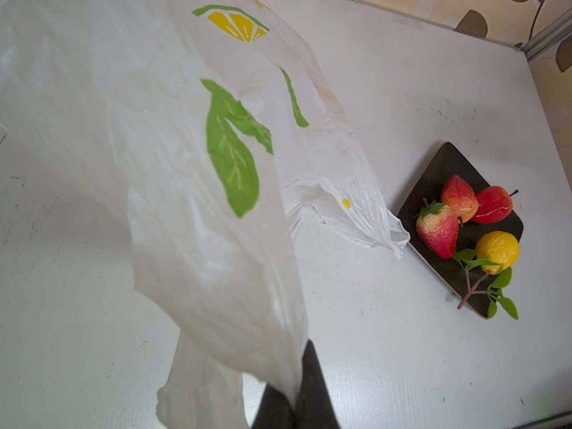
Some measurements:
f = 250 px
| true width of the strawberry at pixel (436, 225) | 55 mm |
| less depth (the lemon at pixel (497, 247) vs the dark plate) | the lemon |
